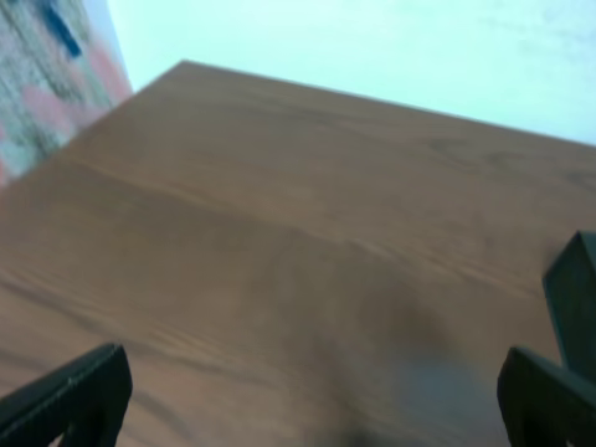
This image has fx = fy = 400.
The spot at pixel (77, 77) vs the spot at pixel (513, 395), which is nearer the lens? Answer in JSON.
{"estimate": "spot at pixel (513, 395)"}
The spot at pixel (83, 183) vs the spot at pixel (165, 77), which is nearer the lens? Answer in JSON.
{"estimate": "spot at pixel (83, 183)"}
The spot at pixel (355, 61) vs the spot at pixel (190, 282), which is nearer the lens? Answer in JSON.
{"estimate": "spot at pixel (190, 282)"}
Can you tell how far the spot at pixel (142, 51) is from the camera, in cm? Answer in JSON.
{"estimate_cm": 86.9}
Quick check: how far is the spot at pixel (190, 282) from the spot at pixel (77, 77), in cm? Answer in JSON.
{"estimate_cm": 68.5}
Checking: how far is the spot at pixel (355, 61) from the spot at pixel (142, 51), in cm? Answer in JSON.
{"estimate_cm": 47.3}
